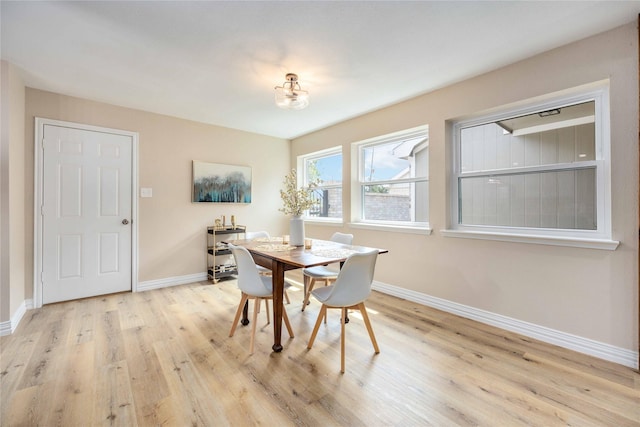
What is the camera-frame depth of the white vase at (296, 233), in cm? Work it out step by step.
Edges: (296, 216), (296, 246)
Physical span across the view ≈ 30.5 cm
Span in the image = 246 - 216 = 30 px
Focal length ≈ 270 px
Depth = focal length · physical span / span in the image = 270 · 30.5 / 30 = 274.5 cm
